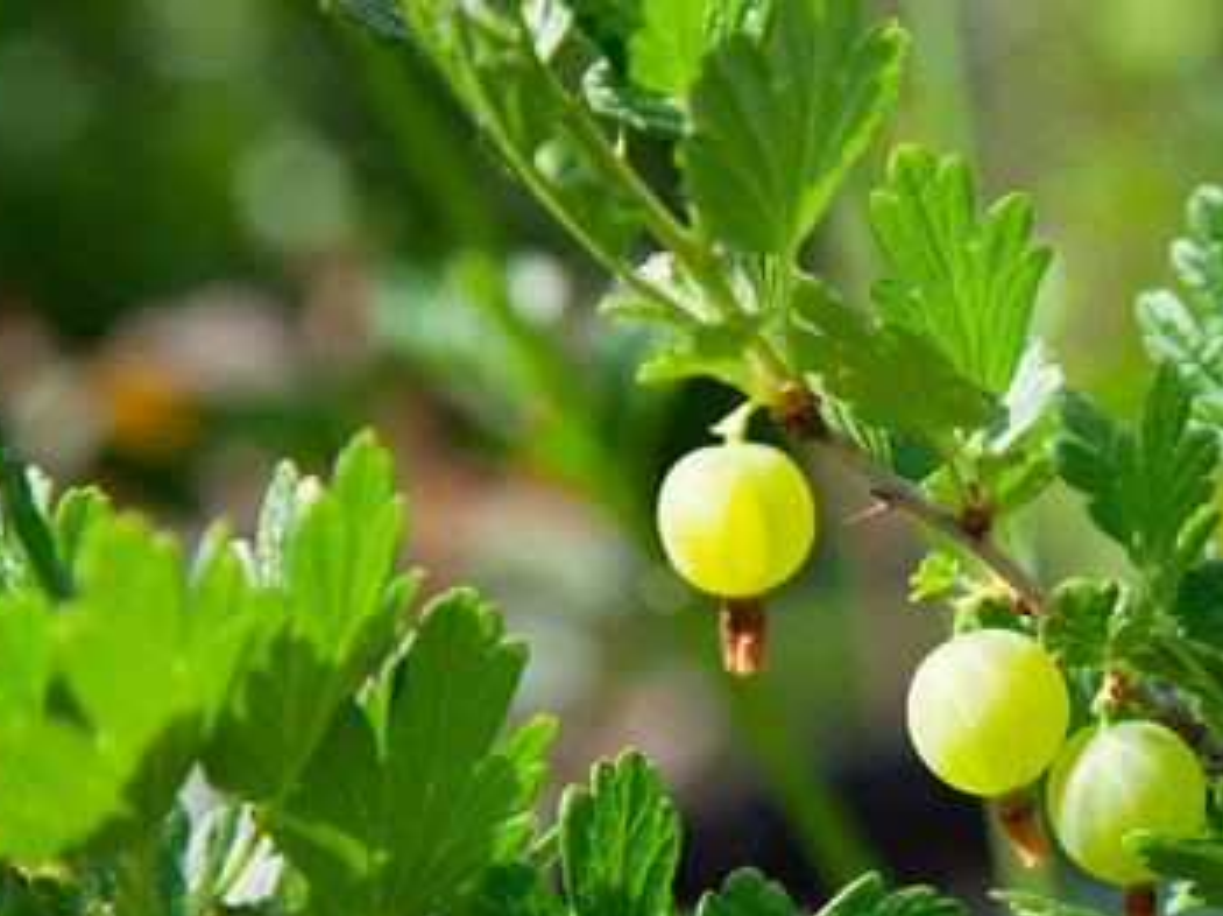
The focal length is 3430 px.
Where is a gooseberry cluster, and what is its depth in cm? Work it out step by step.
Location: (1081, 770)
Edges: (924, 662), (1189, 833)
Size in pixels = sqrt((1189 - 924)**2 + (833 - 662)**2) = 315 px
True size ~ 2.7 cm
Distance from the camera = focal length * true size / size in pixels = 3430 * 2.7 / 315 = 29.4 cm
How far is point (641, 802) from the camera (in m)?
0.310
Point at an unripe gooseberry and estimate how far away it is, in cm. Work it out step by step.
Location: (735, 533)
Edges: (742, 414), (746, 673)
Size in pixels = sqrt((746 - 742)**2 + (673 - 414)**2) = 259 px
True size ~ 2.3 cm
Distance from the camera = focal length * true size / size in pixels = 3430 * 2.3 / 259 = 30.5 cm
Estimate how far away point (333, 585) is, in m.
0.276
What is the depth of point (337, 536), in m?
0.274
